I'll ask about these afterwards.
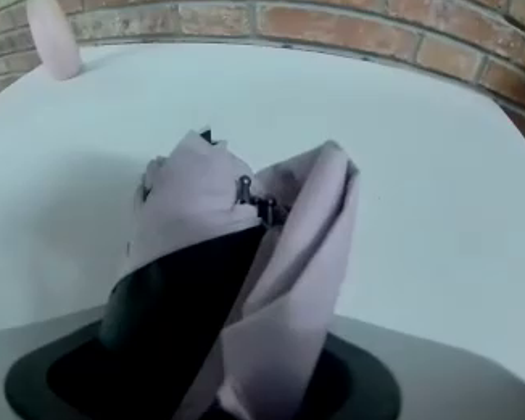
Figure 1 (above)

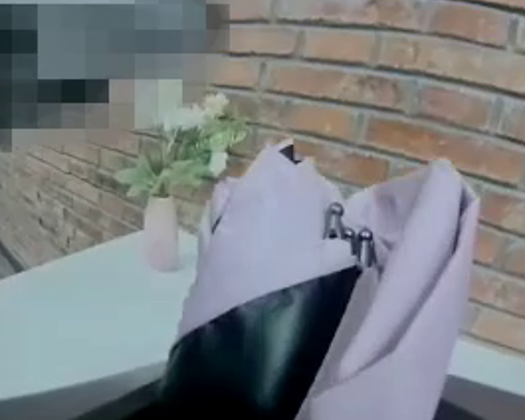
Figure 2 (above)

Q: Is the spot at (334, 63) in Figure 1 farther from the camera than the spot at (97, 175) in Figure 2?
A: no
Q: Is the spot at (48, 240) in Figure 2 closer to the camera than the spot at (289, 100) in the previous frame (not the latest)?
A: no
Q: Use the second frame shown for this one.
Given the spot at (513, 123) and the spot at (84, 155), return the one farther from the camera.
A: the spot at (84, 155)
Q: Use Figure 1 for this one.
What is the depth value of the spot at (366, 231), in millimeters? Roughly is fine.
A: ~157 mm
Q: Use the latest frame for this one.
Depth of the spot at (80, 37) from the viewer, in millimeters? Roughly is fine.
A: ~71 mm
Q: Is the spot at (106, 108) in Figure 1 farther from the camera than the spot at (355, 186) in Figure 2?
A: no
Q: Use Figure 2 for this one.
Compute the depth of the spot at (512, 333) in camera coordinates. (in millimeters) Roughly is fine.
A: ~354 mm
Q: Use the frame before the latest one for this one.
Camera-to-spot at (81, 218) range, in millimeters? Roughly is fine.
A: ~133 mm
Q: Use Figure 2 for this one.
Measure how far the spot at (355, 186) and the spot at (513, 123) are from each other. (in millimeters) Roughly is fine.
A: ~240 mm
